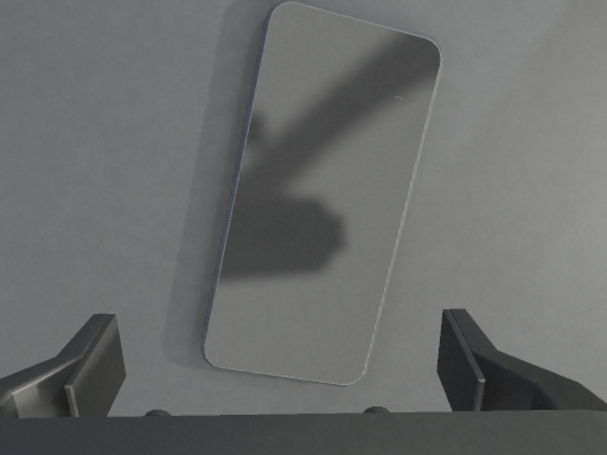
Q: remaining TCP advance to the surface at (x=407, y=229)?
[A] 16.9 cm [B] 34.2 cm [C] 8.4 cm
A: C
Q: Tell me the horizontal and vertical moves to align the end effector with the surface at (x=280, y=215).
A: Left by 0.2 cm; up by 0.9 cm
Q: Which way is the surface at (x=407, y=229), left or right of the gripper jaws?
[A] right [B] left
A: A
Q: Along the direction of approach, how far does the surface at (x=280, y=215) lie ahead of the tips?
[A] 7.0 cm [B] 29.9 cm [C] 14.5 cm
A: A
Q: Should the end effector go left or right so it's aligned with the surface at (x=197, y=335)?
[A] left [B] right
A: A
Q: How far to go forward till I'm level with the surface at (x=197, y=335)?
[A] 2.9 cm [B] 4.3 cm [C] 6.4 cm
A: C
